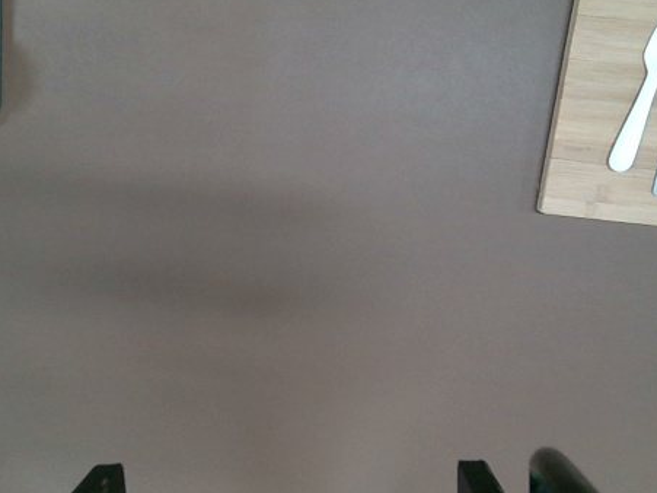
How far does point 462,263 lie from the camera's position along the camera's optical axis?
597 mm

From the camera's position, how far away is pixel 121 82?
57.6 centimetres

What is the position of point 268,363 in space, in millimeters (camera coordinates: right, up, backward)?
(-67, -132, -631)

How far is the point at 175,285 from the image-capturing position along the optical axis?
2.025ft

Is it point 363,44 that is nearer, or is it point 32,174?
point 363,44

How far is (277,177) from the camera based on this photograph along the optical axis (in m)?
0.588

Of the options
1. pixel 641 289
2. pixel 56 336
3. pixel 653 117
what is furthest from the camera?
pixel 56 336

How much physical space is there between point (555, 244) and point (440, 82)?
0.205m

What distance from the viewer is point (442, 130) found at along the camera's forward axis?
0.570m

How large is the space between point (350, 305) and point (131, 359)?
258 mm

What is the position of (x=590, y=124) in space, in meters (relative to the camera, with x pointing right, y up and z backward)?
(0.258, 0.119, -0.555)

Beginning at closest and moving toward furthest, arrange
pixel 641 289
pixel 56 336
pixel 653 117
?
pixel 653 117
pixel 641 289
pixel 56 336

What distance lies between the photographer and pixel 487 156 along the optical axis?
22.56 inches

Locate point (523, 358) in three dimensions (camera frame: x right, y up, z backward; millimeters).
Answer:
(215, -123, -615)

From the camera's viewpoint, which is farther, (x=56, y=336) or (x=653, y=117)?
(x=56, y=336)

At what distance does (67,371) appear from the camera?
64.6 centimetres

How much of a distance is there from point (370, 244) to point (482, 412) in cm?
23.2

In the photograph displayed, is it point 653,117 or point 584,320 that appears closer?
point 653,117

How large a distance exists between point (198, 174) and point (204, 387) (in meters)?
0.242

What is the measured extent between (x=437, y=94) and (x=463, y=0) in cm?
8.9

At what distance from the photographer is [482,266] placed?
0.596 metres

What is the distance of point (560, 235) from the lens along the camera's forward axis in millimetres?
585

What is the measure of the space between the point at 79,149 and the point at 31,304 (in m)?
0.187
